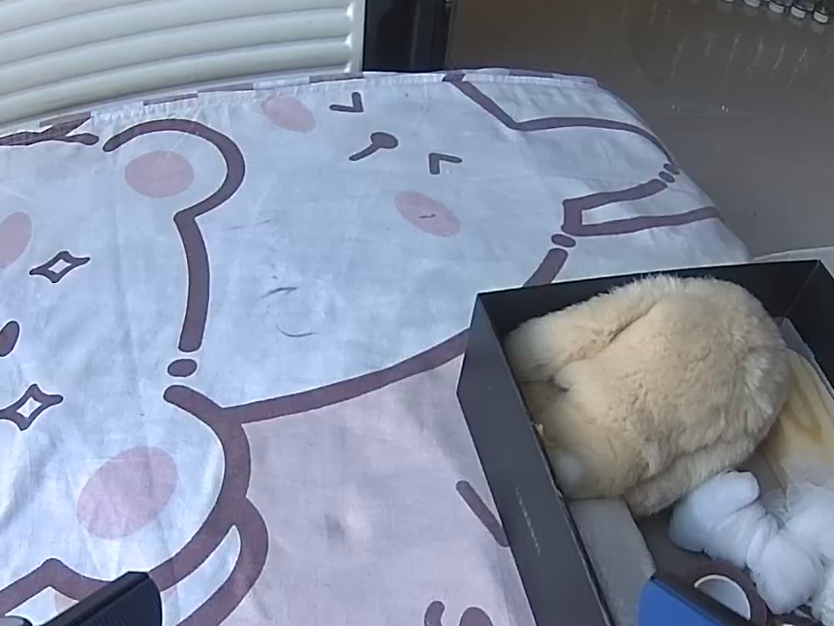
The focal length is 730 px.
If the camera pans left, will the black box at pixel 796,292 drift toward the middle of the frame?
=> no
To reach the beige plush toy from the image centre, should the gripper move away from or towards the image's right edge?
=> towards
